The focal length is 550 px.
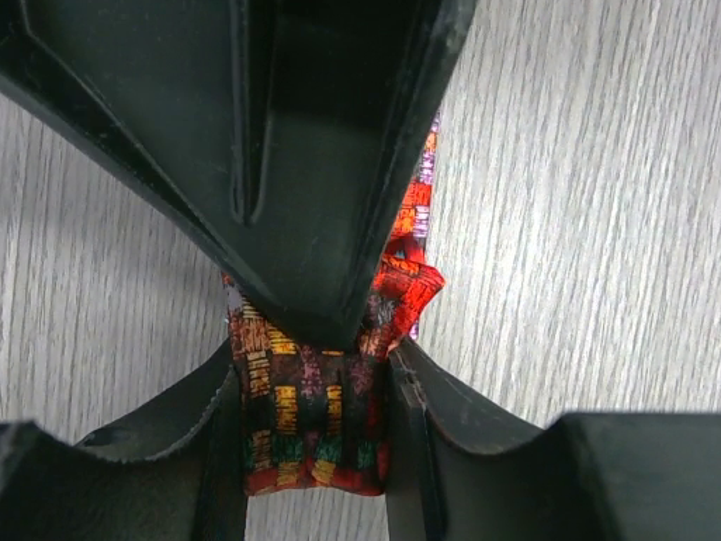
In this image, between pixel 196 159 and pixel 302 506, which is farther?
pixel 302 506

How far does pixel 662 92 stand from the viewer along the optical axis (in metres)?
0.15

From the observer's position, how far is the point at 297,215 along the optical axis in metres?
0.09

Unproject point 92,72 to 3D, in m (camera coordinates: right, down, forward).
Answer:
(-0.037, -0.028, 0.074)

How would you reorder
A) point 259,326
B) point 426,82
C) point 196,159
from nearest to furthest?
point 426,82, point 196,159, point 259,326

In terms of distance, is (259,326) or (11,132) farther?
(11,132)

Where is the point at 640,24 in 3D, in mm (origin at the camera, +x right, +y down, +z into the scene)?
(76, -67, 152)

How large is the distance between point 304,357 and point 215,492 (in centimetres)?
3.8

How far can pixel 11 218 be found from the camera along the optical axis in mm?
149

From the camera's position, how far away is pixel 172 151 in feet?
0.27

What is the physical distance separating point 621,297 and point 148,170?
13.2 centimetres

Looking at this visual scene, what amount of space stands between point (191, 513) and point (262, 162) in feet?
0.16

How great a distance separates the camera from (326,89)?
7.1 cm

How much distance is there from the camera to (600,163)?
154mm

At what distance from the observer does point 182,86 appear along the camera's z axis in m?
0.07

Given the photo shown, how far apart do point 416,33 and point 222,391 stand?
0.07 meters

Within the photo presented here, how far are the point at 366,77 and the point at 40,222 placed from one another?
12.2cm

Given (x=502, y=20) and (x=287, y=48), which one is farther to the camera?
(x=502, y=20)

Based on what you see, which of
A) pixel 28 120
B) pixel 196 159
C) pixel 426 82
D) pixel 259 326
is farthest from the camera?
pixel 28 120

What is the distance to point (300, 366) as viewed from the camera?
116 mm

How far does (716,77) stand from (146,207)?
161mm

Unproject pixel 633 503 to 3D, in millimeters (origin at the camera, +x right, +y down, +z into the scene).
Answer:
(17, 15, 35)

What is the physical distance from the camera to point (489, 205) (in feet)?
0.51
